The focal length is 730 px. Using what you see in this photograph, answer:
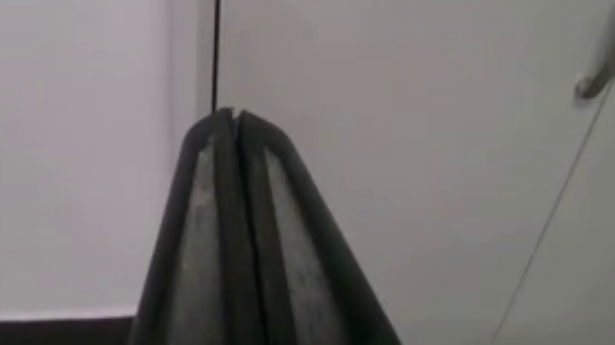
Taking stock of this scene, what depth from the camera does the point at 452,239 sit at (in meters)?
0.50

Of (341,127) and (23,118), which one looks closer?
(341,127)

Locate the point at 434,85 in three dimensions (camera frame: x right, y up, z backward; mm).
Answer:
(67, 49, -415)

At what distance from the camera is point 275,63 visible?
0.37 m

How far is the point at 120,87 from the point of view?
24.69 inches

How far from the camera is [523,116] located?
0.45 meters

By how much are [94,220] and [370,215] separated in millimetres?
361

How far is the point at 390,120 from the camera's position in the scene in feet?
1.38

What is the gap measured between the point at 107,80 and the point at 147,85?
36mm

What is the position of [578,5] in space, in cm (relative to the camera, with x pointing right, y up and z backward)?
(14.0, 8.9, -40.9)

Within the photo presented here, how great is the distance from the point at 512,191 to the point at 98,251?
17.46 inches

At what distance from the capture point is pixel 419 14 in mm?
382

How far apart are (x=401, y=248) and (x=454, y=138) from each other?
3.54 inches

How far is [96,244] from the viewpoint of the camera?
0.74 metres

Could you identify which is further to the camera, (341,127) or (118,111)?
(118,111)

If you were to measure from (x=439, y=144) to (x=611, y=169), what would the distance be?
0.12m

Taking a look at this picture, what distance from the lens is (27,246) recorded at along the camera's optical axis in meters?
0.72

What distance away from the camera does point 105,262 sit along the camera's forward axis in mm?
761

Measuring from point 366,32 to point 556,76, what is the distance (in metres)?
0.12

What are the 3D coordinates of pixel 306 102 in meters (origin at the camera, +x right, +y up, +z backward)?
(-0.002, 0.038, -0.395)
